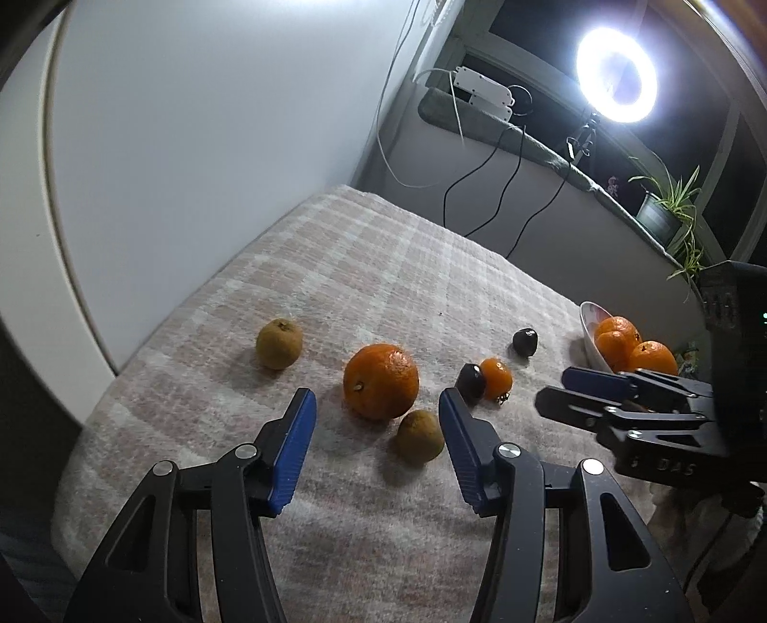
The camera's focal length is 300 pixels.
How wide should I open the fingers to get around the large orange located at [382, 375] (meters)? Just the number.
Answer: 0.038
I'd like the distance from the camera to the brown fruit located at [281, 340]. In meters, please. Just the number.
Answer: 0.143
